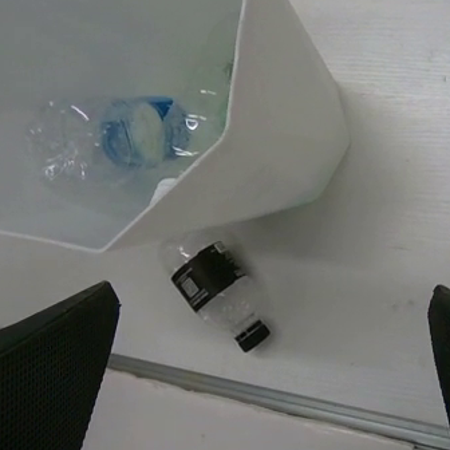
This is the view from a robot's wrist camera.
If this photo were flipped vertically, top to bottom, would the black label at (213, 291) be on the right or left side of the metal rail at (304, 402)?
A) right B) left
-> B) left
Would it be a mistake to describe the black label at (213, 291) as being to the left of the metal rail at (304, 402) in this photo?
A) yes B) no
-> B) no
